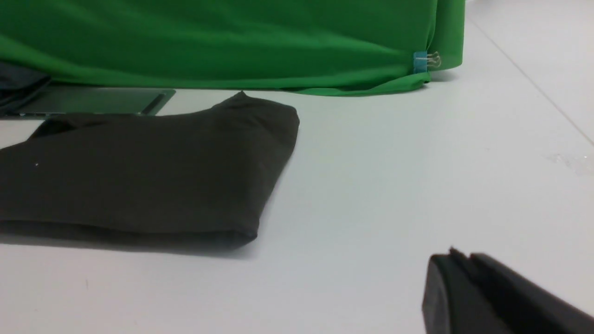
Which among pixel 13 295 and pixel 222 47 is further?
pixel 222 47

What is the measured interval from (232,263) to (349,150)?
0.212 m

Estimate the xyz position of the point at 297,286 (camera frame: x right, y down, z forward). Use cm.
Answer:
(-0.6, 8.7, 32.6)

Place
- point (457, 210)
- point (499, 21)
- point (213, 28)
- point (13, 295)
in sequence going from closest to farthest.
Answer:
1. point (13, 295)
2. point (457, 210)
3. point (213, 28)
4. point (499, 21)

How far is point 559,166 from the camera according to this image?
17.63 inches

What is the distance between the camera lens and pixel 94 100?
635 mm

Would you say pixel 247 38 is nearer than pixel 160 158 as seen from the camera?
No

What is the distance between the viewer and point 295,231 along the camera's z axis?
15.00 inches

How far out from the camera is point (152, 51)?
0.660 metres

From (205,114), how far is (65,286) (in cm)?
25.5

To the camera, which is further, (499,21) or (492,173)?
(499,21)

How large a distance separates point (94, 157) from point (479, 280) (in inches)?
17.77

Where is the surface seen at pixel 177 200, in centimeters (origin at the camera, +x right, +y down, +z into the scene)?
(-11.6, 2.3, 38.5)

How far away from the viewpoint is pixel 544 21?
0.896 metres

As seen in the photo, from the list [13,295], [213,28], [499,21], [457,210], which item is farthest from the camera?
[499,21]

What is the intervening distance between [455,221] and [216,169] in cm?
23.1

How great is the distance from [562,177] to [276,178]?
29.2 centimetres

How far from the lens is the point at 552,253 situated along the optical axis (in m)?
0.344

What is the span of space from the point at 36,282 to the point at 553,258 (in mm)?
415

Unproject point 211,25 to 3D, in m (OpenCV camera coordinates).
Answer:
(-0.142, -0.226, 0.638)

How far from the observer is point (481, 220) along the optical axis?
0.383 metres

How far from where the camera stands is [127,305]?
31.7 cm

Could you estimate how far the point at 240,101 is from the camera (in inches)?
21.05
